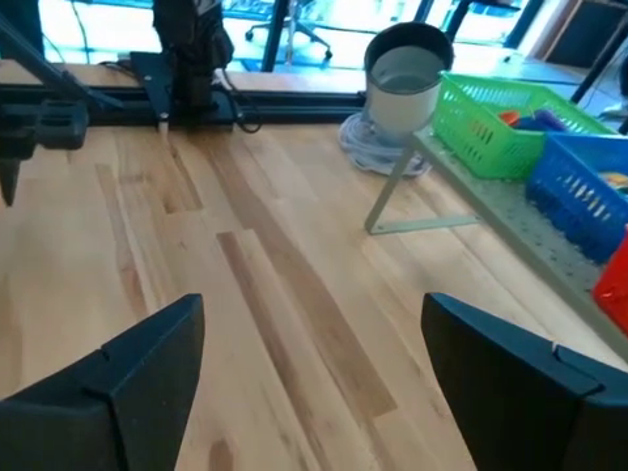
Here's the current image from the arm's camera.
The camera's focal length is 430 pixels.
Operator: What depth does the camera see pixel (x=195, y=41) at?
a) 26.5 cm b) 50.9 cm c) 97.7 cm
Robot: b)
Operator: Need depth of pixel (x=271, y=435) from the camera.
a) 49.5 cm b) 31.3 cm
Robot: b)
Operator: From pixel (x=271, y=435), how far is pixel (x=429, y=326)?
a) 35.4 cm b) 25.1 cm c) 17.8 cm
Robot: b)
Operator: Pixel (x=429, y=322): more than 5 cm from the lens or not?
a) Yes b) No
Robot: a)
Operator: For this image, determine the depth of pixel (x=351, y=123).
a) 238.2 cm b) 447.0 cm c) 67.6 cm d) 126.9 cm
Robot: c)
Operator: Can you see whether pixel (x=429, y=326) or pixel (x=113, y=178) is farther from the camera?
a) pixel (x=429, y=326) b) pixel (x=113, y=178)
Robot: b)
